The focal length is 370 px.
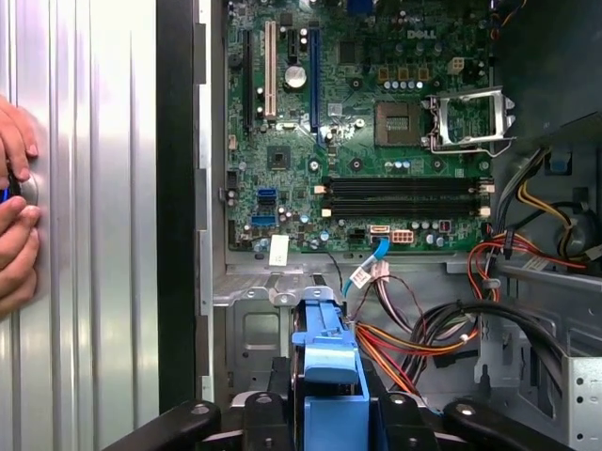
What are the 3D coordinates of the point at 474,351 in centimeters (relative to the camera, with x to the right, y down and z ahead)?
(16.3, 11.5, 34.8)

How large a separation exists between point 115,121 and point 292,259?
22.0 centimetres

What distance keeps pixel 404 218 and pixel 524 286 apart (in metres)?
0.110

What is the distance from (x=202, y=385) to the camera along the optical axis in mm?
194

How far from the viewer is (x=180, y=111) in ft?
0.615

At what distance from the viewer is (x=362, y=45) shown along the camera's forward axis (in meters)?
0.343

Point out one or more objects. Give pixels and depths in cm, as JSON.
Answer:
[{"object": "blue carrier", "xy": [330, 371], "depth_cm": 11.9}]

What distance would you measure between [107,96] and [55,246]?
0.157m

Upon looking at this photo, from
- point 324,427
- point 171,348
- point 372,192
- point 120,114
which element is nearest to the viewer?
point 324,427

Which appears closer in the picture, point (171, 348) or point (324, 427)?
point (324, 427)

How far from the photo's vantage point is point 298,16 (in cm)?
34.3

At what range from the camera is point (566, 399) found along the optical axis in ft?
0.656

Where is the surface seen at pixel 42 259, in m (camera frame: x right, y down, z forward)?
(-0.255, 0.029, 0.363)

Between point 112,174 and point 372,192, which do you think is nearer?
point 372,192

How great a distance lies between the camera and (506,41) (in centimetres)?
32.9

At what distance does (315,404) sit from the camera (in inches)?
4.60

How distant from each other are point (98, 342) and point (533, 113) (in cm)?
44.0

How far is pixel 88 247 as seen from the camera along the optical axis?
363 mm
